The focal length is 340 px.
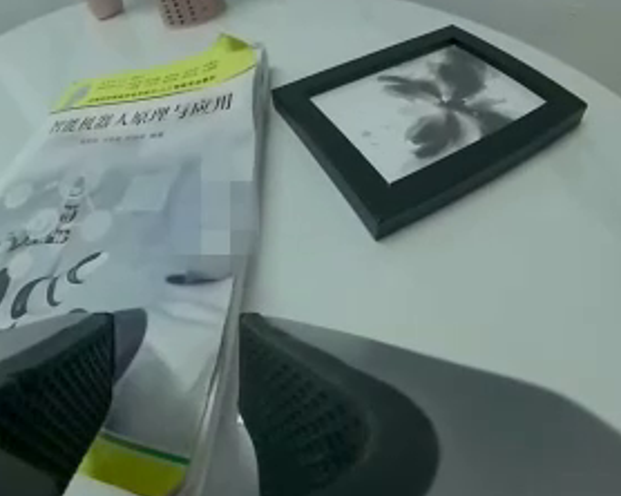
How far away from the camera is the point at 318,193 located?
0.172 meters

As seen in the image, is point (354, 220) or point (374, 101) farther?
point (374, 101)

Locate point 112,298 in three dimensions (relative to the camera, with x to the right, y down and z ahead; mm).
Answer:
(-77, 24, 125)

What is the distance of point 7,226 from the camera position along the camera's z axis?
0.475ft

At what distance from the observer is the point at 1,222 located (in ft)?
0.481

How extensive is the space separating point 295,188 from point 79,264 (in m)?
0.112

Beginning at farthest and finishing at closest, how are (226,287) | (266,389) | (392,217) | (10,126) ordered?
1. (10,126)
2. (392,217)
3. (226,287)
4. (266,389)

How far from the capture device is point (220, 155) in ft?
0.542

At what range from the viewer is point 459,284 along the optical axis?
14.7 cm

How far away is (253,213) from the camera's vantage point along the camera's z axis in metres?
0.148

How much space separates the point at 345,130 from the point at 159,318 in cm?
13.2

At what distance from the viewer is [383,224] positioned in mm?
153

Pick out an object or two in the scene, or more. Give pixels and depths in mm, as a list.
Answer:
- book [121, 175]: 162 mm

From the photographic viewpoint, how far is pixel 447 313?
0.141 metres

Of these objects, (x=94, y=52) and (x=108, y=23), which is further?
(x=108, y=23)

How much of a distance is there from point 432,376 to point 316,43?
25.6cm

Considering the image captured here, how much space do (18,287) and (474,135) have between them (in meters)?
0.241

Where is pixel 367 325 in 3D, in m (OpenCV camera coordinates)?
(0.022, 0.029, 0.139)
